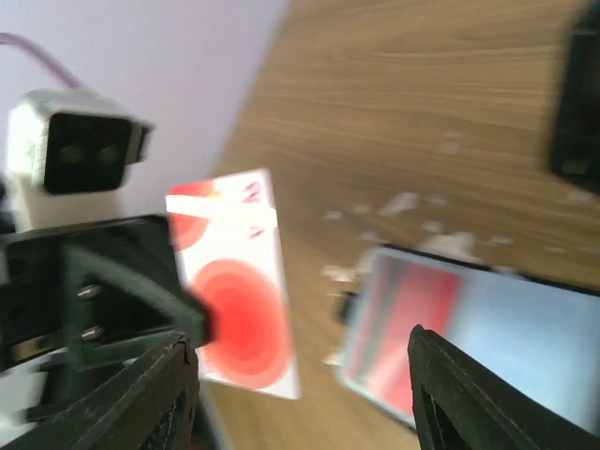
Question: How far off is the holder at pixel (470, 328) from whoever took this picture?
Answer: 19.6 cm

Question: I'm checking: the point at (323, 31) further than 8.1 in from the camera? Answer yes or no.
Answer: yes

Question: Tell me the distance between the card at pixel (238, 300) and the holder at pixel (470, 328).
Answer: 13.0 cm

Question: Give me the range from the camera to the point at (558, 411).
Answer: 15.6 cm

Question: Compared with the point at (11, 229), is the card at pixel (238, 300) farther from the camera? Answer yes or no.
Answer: no

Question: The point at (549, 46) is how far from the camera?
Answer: 22.2 cm

